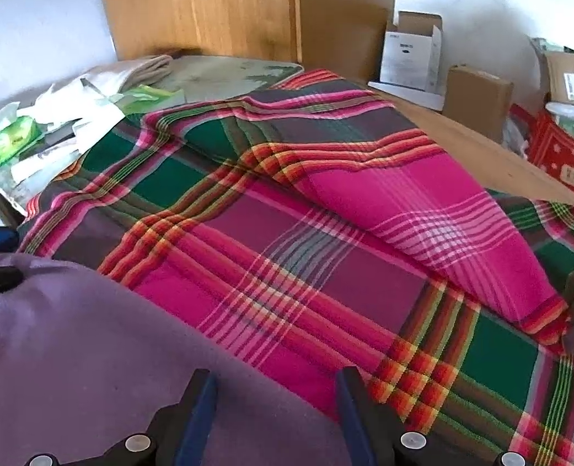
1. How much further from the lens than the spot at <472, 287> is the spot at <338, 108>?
About 10.4 centimetres
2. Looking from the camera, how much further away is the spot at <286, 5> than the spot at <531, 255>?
About 46.7 centimetres
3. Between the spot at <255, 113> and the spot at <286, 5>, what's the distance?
About 56.9 centimetres
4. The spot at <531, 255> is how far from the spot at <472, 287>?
About 4.1 centimetres
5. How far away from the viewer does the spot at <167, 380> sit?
About 11.4 centimetres
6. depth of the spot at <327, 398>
About 11.3 centimetres
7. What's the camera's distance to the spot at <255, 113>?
About 21.4 centimetres
